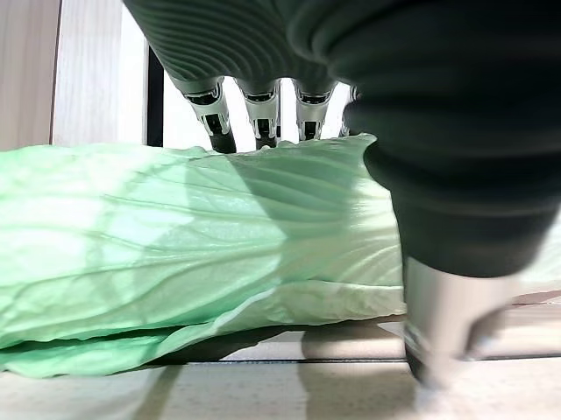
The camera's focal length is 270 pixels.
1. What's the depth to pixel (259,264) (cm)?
Somewhere near 8.9 cm.
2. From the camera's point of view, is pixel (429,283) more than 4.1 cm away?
Yep.
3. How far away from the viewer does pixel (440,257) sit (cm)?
The camera is 6.6 cm from pixel (440,257).
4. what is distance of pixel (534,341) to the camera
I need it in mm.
Roughly 92 mm.
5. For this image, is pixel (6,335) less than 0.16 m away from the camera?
Yep.
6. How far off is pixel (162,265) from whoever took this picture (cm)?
It's about 8.7 cm away.
